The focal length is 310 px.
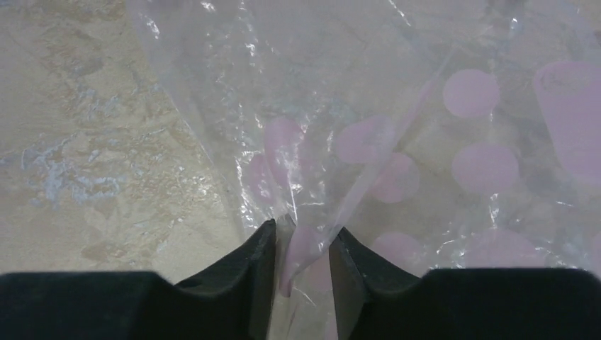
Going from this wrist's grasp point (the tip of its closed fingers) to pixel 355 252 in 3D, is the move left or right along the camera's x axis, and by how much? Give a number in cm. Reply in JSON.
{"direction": "right", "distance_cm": 1.7}

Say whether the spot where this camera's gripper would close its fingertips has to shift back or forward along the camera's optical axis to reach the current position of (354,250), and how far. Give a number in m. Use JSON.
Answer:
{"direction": "back", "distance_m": 0.048}

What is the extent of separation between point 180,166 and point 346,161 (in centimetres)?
10.5

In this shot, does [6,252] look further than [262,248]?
Yes

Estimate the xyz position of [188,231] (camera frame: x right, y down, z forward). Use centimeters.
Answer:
(-7.3, 3.5, 18.9)

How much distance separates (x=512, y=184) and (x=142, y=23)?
0.261 metres

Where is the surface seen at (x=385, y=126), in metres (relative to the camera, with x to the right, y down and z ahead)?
(0.050, -0.030, 0.195)

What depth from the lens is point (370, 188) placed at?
19.1 centimetres

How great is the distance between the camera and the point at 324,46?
0.659ft

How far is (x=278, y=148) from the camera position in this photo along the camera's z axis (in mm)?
193

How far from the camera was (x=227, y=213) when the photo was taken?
190mm

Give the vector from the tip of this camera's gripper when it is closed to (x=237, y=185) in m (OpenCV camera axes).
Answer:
(-0.041, -0.019, 0.043)

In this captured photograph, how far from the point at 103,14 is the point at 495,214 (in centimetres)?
28.6

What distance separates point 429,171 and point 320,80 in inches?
3.54

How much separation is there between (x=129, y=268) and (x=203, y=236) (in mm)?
49

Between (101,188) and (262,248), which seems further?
(101,188)

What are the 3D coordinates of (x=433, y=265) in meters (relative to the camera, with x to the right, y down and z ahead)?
(0.078, 0.056, 0.187)

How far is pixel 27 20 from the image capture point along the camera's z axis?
0.203 m

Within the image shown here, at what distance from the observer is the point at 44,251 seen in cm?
18.8

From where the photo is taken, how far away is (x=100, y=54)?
0.657 feet

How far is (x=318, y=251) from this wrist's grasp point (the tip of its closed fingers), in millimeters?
45

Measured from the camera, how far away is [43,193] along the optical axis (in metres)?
0.192

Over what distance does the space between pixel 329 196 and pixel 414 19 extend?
0.427 feet

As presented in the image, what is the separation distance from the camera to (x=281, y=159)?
193 mm
